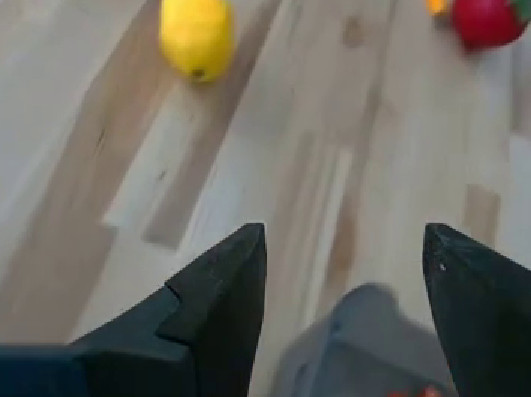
(1) To push the red fruit at [494, 2] toward the lemon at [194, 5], which side of the red fruit at [494, 2] does my hand go on, left or right, from the camera's view?
Solution: right
(2) After swapping the red fruit at [494, 2] with the lemon, is the red fruit at [494, 2] on the right or left side of the lemon, as seen by the camera?
Solution: left
